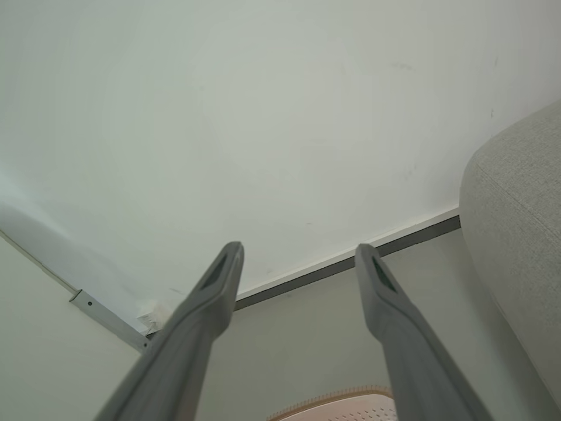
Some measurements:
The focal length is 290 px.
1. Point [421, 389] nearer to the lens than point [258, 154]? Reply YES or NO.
YES
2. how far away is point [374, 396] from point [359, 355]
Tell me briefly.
Somewhere around 0.215 meters.
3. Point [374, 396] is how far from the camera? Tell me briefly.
Around 0.393 meters.
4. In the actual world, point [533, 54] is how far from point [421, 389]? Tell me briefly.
Looks like 0.721 meters.
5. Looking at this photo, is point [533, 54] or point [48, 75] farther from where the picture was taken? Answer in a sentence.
Point [48, 75] is the more distant one.
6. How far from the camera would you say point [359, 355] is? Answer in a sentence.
It's 0.600 meters away.
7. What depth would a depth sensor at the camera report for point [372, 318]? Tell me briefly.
About 0.086 meters from the camera.
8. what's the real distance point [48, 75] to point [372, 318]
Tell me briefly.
Estimated: 0.875 meters.
